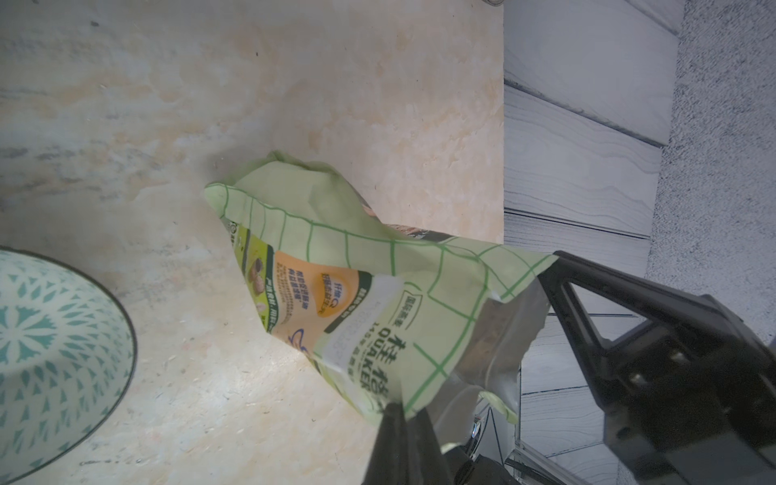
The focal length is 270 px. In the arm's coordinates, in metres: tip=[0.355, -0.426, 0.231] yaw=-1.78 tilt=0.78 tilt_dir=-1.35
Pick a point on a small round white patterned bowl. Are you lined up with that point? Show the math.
Small round white patterned bowl: at (76, 314)
Where the gripper would land if it went straight down: (244, 285)
Offset right in the image ≈ -0.098 m
Offset up in the image ≈ 0.004 m
Image right, in the arm's axes = (cos(yaw), sin(yaw)) = (cos(-1.78), sin(-1.78)) = (-0.208, -0.978)
Image up, in the arm's axes = (-sin(yaw), cos(yaw)) = (0.978, -0.208)
Move = offset right · image right + offset up · image up = -0.098 · (-0.208, -0.978) + 0.004 · (0.978, -0.208) = (0.024, 0.095) m
Target = tip + move = (0.355, -0.426) + (0.024, 0.095) = (0.379, -0.331) m
Length of the move = √(0.024² + 0.095²) = 0.098 m
Lined up (within 0.02 m)? 0.098 ≥ 0.02, so no
